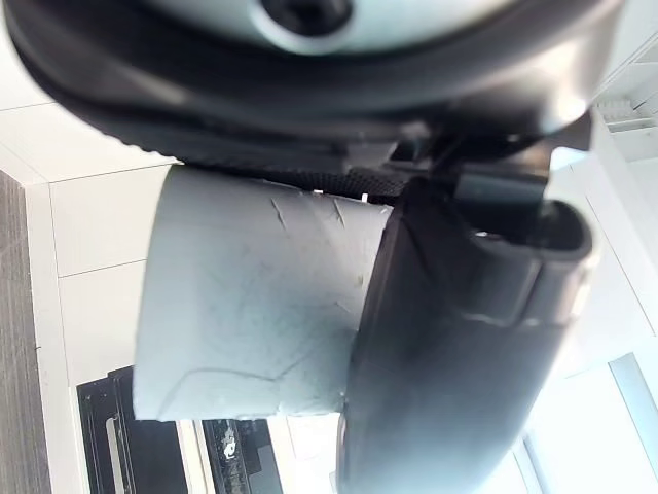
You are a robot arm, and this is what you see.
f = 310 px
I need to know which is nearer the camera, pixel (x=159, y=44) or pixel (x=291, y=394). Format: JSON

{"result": "pixel (x=159, y=44)"}

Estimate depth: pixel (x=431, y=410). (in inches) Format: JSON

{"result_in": 2.4}

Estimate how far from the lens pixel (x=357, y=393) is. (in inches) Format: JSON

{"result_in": 2.8}

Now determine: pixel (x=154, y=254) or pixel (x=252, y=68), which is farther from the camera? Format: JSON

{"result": "pixel (x=154, y=254)"}

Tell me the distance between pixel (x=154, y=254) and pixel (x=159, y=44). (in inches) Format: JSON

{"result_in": 1.8}

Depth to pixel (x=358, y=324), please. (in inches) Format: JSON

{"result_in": 3.2}

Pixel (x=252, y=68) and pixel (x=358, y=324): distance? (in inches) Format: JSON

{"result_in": 2.4}

